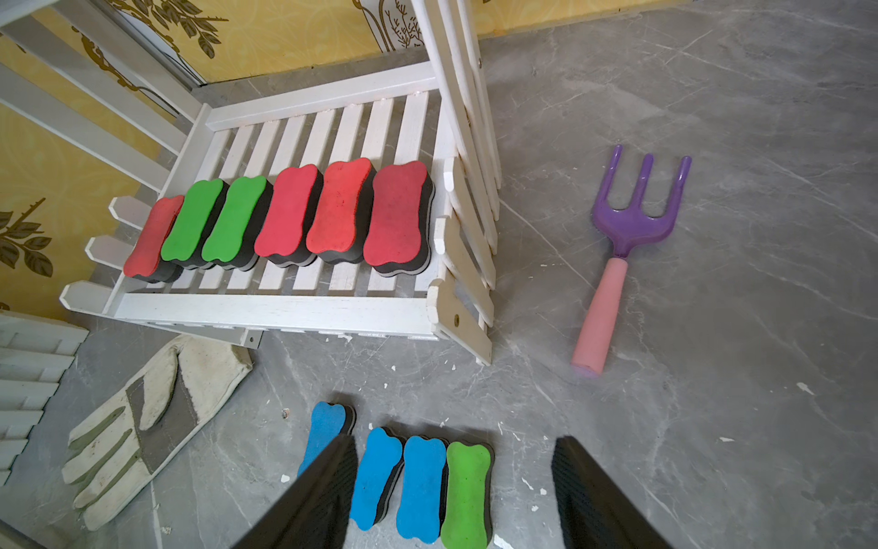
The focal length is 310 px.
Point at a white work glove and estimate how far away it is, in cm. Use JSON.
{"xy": [126, 441], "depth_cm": 37.3}
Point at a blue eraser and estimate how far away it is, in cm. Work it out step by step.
Pixel: (419, 524)
Opposite edges: (402, 488), (440, 491)
Size in pixels = sqrt((440 - 402)^2 + (491 - 488)^2) = 38 px
Physical size: about 3.3 cm
Distance from the camera = focal length * physical size / size in pixels = 310 * 3.3 / 38 = 26.9 cm
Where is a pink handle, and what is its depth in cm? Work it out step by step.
Pixel: (592, 346)
Opposite edges: (585, 373), (617, 258)
Size in pixels = sqrt((617 - 585)^2 + (373 - 258)^2) = 119 px
Physical size: about 10.3 cm
Distance from the camera = focal length * physical size / size in pixels = 310 * 10.3 / 119 = 26.8 cm
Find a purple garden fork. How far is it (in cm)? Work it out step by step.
Pixel: (632, 229)
Opposite edges: (589, 376), (651, 154)
Size in pixels = sqrt((651 - 589)^2 + (376 - 154)^2) = 230 px
Physical size: about 21.4 cm
Distance from the camera = focal length * physical size / size in pixels = 310 * 21.4 / 230 = 28.8 cm
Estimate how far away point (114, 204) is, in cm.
25.5
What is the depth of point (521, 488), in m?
0.26
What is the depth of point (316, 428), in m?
0.30
